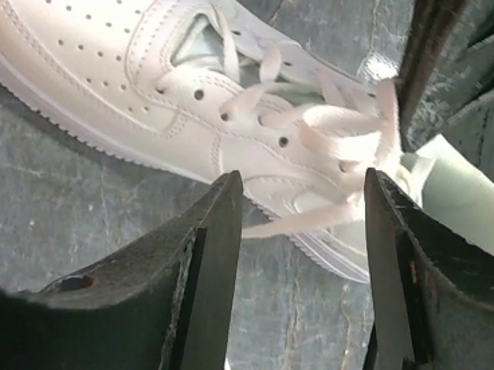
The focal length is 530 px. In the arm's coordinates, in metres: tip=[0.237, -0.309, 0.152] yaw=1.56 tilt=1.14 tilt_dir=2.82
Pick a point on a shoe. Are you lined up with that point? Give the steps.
Shoe: at (117, 42)
Spot straight below the gripper: (151, 194)
Gap right in the picture ~ -0.036 m
Gap up in the picture ~ 0.057 m
Picture right, in the arm's axes = (cos(yaw), sin(yaw)) = (cos(1.56), sin(1.56)) = (0.011, 1.000)
Picture up, in the arm's axes = (-sin(yaw), cos(yaw)) = (-1.000, 0.011)
Move = gap right * picture right + gap up * picture up = -0.036 * (0.011, 1.000) + 0.057 * (-1.000, 0.011) = (-0.057, -0.035) m
Goal = tip + move = (0.237, -0.309) + (-0.057, -0.035) = (0.180, -0.344) m
Length of the move = sqrt((-0.057)**2 + (-0.035)**2) = 0.067 m
Lined up (within 0.02 m)? 0.067 >= 0.02, so no
